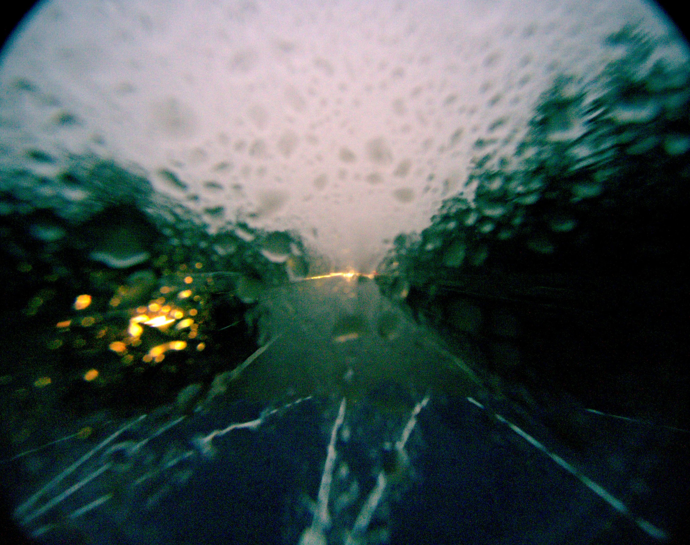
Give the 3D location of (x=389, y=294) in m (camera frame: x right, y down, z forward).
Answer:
(2.79, 1.25, 15.77)

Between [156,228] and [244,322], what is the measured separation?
3992 centimetres

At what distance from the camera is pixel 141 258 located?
137 feet

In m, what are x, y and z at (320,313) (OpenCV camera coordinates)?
(-1.09, 1.61, 10.21)

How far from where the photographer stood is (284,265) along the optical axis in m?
53.9

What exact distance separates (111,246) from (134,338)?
45.4 metres

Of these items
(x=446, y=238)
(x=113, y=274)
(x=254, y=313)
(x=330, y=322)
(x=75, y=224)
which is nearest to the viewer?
(x=254, y=313)

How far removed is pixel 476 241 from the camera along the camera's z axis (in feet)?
173

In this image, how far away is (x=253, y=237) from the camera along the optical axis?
46909mm

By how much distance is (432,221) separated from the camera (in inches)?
3103

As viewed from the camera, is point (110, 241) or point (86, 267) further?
point (110, 241)

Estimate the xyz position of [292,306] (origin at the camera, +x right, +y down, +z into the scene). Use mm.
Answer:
(-2794, 1590, 12476)

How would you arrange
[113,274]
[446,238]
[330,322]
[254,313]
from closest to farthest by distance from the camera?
1. [254,313]
2. [330,322]
3. [113,274]
4. [446,238]

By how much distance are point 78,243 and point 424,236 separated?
75.9 meters

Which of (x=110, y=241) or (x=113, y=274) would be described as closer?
(x=110, y=241)

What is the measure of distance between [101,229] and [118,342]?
4584cm

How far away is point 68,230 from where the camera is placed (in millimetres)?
27344

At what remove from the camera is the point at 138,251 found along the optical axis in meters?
41.5

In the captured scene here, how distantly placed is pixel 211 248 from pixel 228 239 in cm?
2510

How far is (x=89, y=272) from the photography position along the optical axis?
29.2 m

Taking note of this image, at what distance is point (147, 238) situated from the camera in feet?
123

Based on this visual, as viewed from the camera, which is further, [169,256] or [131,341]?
[169,256]

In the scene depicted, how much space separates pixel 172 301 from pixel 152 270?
47.3 metres
